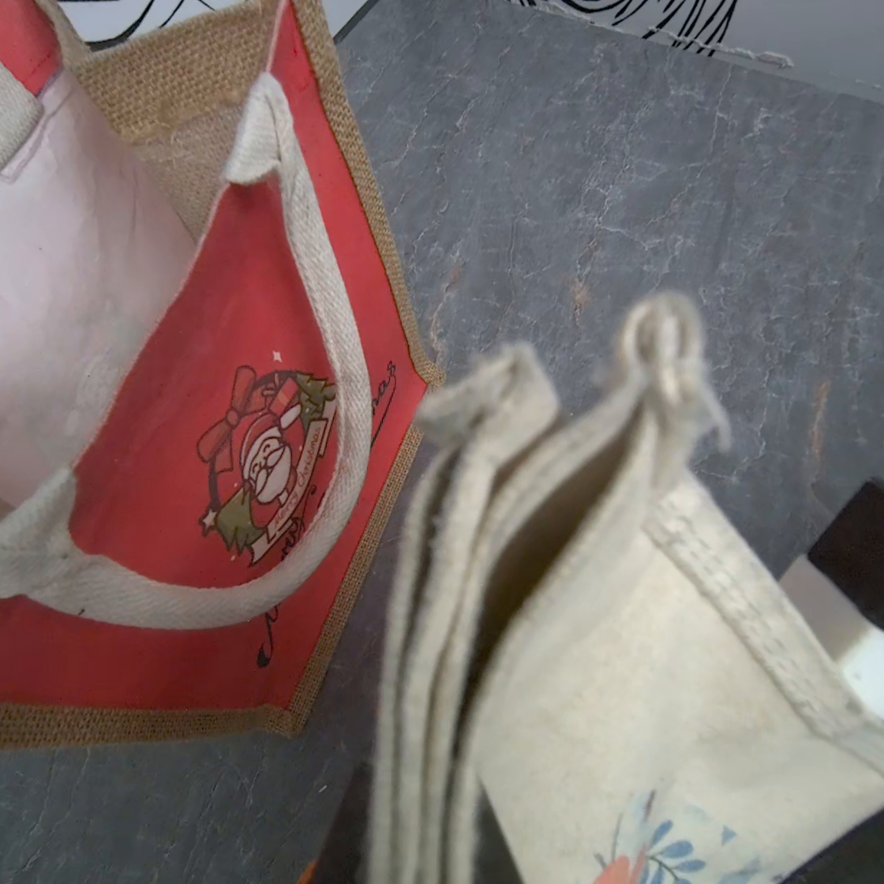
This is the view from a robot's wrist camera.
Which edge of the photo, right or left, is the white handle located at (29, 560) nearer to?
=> Left
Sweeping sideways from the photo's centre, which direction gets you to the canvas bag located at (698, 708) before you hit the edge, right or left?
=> Right
